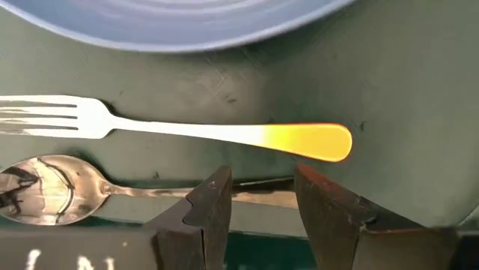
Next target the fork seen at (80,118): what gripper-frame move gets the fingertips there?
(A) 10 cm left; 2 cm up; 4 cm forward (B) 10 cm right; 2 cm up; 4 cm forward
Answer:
(A)
